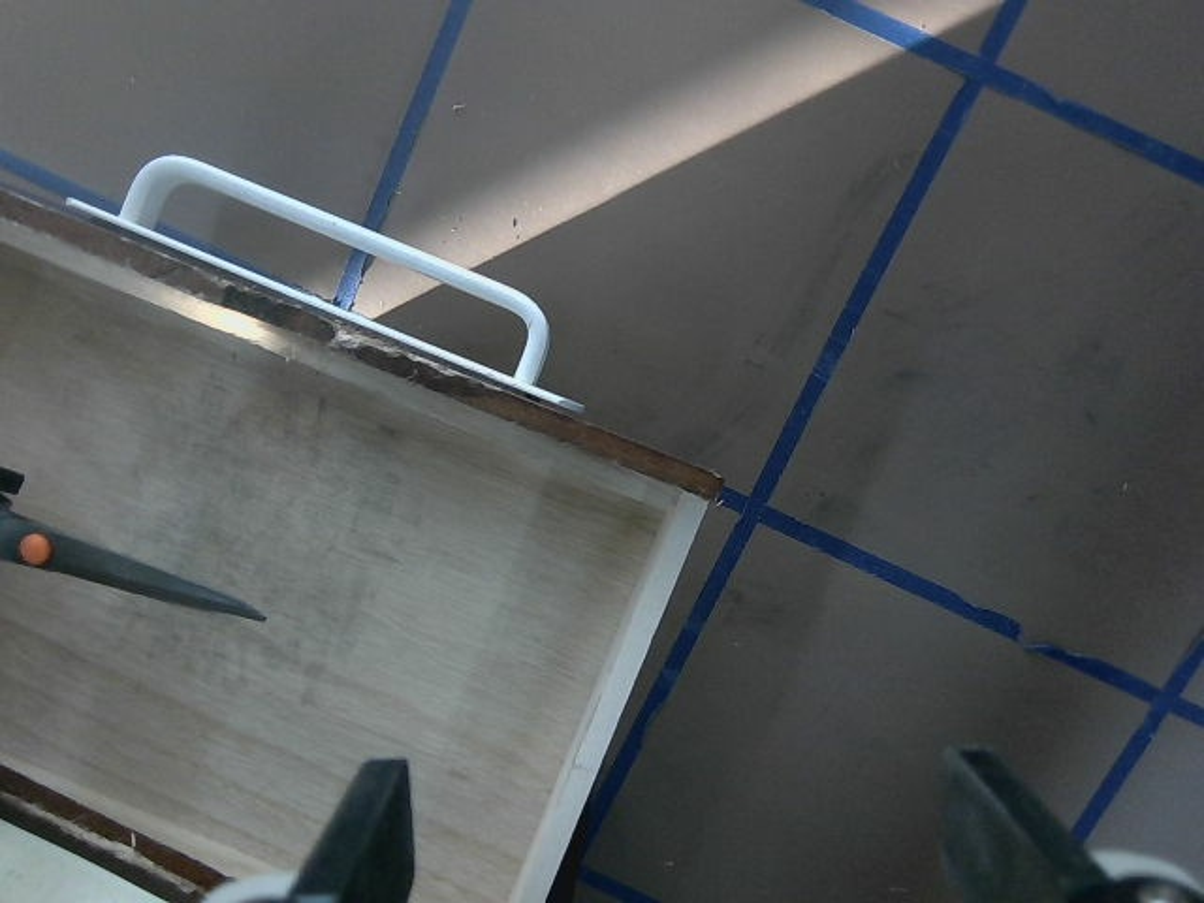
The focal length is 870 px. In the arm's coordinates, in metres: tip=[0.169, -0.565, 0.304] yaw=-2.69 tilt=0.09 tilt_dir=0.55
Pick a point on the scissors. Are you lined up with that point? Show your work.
Scissors: pixel (31, 544)
Spot straight below the gripper: (681, 569)
Offset right in the picture ≈ -0.238 m
Offset up in the picture ≈ 0.011 m
Picture right, in the arm's axes = (cos(yaw), sin(yaw)) = (cos(-2.69), sin(-2.69)) = (-0.900, -0.436)
Picture up, in the arm's axes = (-sin(yaw), cos(yaw)) = (0.436, -0.900)
Move = offset right × picture right + offset up × picture up = -0.238 × (-0.900, -0.436) + 0.011 × (0.436, -0.900) = (0.219, 0.094) m
Goal = tip + move = (0.169, -0.565) + (0.219, 0.094) = (0.388, -0.471) m
Distance to move = √(0.219² + 0.094²) = 0.238 m
Lined up (within 0.02 m)? 0.238 ≥ 0.02, so no
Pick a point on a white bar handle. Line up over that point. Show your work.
White bar handle: pixel (164, 174)
Spot straight below the gripper: (681, 569)
Offset right in the picture ≈ -0.186 m
Offset up in the picture ≈ 0.146 m
Picture right, in the arm's axes = (cos(yaw), sin(yaw)) = (cos(-2.69), sin(-2.69)) = (-0.900, -0.436)
Picture up, in the arm's axes = (-sin(yaw), cos(yaw)) = (0.436, -0.900)
Move = offset right × picture right + offset up × picture up = -0.186 × (-0.900, -0.436) + 0.146 × (0.436, -0.900) = (0.231, -0.050) m
Goal = tip + move = (0.169, -0.565) + (0.231, -0.050) = (0.400, -0.615) m
Distance to move = √(0.231² + (-0.050)²) = 0.236 m
Lined up already (within 0.02 m)? 0.236 ≥ 0.02, so no
